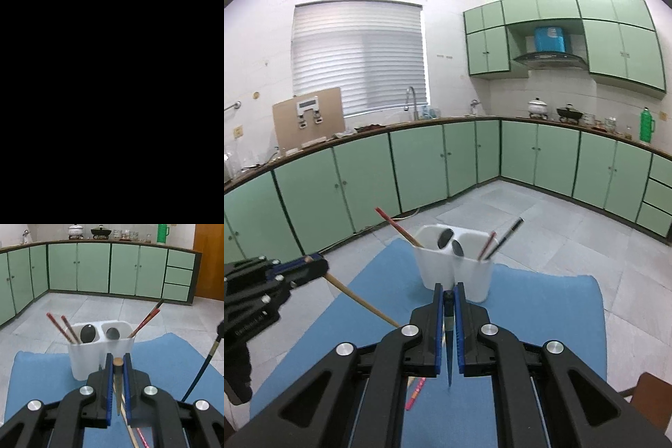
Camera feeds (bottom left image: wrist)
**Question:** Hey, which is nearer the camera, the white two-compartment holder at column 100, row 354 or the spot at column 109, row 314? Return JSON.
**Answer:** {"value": "white two-compartment holder at column 100, row 354"}

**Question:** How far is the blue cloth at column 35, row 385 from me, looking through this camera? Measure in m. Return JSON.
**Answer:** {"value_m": 0.372}

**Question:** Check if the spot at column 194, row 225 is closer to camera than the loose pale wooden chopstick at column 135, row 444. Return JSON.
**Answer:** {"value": false}

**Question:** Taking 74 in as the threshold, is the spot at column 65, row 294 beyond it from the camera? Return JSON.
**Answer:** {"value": true}

